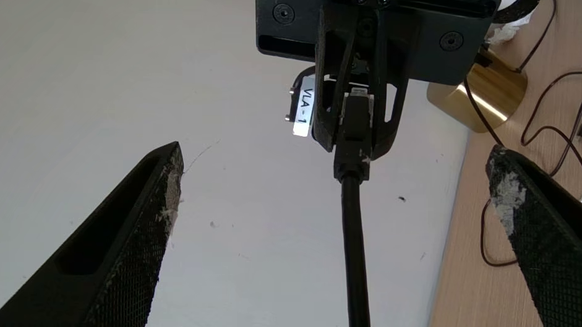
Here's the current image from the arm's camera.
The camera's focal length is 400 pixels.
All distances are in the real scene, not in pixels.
The distance of the point at x=91, y=66 from the point at x=446, y=77 is about 0.47 meters.
The camera's distance to the point at x=159, y=225 comes out to 0.09 meters.
The depth of the point at x=564, y=174 is 0.49 meters.
Of the point at x=446, y=77 and the point at x=91, y=66, the one sitting further away is the point at x=91, y=66.
From the camera, the point at x=497, y=34 is more distant than the point at x=409, y=203 by 0.12 meters.
distance from the point at x=318, y=186 to the point at x=497, y=34 is roughly 0.48 meters
